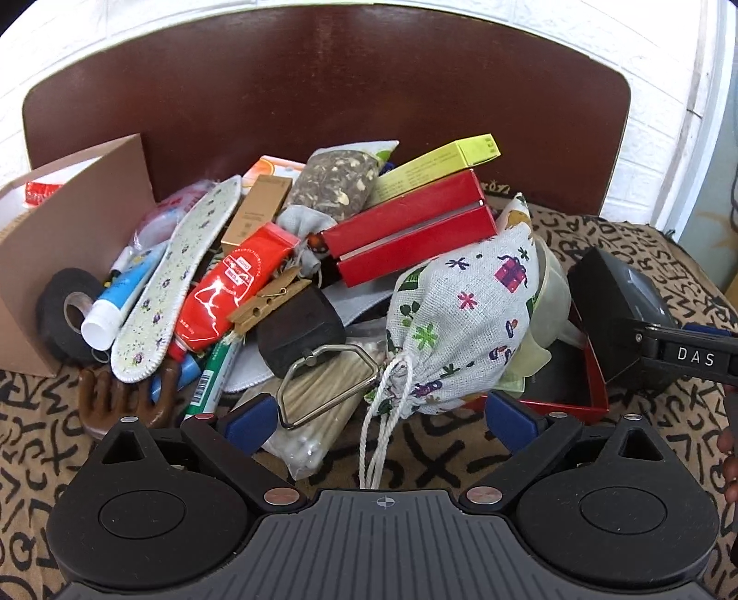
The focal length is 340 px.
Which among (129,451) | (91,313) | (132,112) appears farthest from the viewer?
(132,112)

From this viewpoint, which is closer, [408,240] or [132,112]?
[408,240]

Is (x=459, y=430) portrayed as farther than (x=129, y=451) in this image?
Yes

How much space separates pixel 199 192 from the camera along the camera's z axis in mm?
333

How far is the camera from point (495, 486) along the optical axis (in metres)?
0.064

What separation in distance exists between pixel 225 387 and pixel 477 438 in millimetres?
157

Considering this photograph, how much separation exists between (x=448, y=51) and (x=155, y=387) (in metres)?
0.412

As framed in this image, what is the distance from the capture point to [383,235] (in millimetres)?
210

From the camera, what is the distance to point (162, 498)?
53 millimetres

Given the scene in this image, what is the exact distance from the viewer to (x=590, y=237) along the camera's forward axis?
37.6cm

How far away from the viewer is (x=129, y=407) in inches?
6.84

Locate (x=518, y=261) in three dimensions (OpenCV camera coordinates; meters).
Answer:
(0.071, -0.028, 0.171)

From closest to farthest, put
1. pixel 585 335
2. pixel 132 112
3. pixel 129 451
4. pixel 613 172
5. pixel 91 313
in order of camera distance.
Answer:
pixel 129 451 < pixel 91 313 < pixel 585 335 < pixel 132 112 < pixel 613 172

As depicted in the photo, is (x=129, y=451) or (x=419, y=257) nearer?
(x=129, y=451)

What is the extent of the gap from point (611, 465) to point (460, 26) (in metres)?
0.409

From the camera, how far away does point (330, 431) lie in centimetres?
16.1

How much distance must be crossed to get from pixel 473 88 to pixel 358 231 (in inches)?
10.34

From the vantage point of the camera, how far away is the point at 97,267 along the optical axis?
9.83 inches

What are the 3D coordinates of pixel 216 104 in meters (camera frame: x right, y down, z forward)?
(-0.185, -0.232, 0.299)

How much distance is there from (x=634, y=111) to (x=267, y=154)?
55.7 centimetres

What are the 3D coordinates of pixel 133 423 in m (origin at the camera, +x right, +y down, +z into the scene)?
(-0.074, 0.033, 0.079)

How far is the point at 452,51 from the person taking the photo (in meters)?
0.293

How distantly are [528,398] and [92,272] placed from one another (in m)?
0.387
